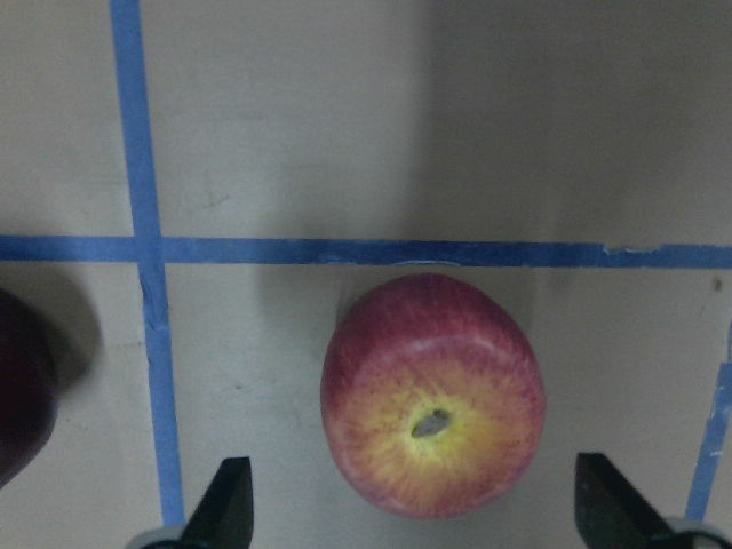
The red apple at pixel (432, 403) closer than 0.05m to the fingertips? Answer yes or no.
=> yes
